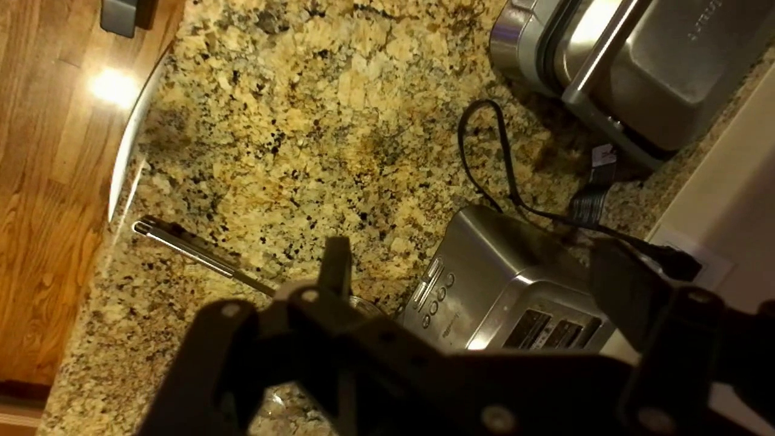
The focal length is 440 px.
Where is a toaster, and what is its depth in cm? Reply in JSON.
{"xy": [501, 297], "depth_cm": 50.8}
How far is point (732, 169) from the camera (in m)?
0.58
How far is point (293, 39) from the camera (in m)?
0.52
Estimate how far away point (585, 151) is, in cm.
67.9
